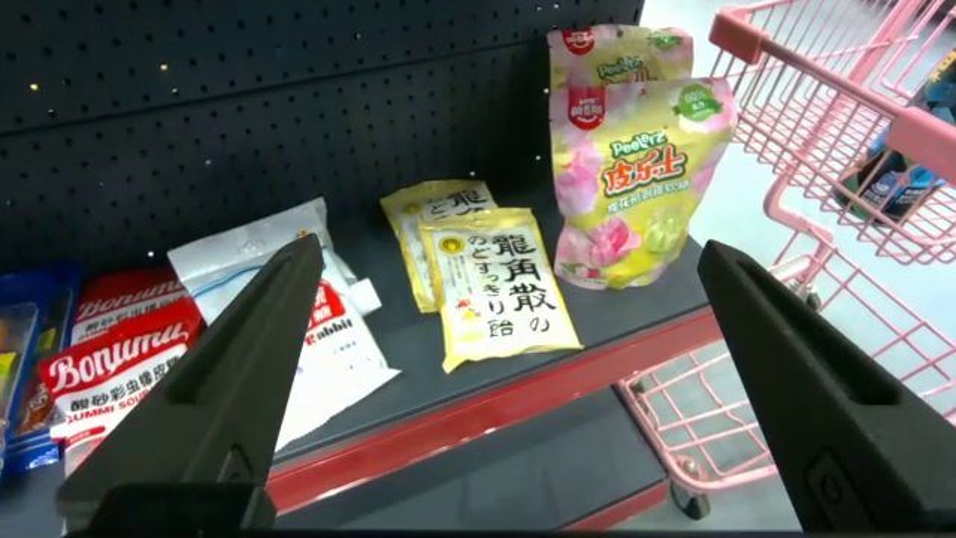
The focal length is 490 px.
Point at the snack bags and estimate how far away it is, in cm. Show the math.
Location: (493, 277)
Edges: (437, 295), (553, 273)
Size in the image = √((553 − 437)² + (295 − 273)²) = 118 px
Physical size ≈ 12.2 cm
Depth = focal length × physical size ÷ size in the image = 490 × 12.2 ÷ 118 = 50.7 cm
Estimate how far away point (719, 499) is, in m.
0.863
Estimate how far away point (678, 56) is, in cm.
54.6
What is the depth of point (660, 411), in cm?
92.7
